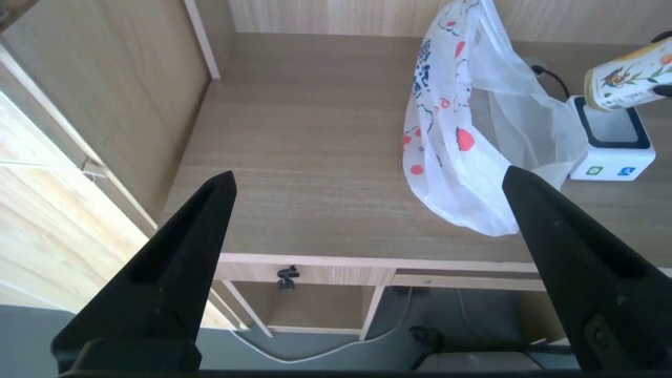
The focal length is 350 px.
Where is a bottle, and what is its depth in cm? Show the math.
Location: (630, 78)
Endpoints: (624, 56), (638, 104)
Size in pixels = √((638 − 624)² + (104 − 56)²) = 50 px
Physical size ≈ 6.4 cm
Depth = focal length × physical size ÷ size in pixels = 350 × 6.4 ÷ 50 = 44.8 cm
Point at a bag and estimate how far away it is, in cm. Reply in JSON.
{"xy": [461, 137], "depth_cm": 40.4}
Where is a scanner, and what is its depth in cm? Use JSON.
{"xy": [615, 142], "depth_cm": 47.6}
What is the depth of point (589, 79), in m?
0.476
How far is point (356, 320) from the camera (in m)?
0.983
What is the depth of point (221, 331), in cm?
106.6
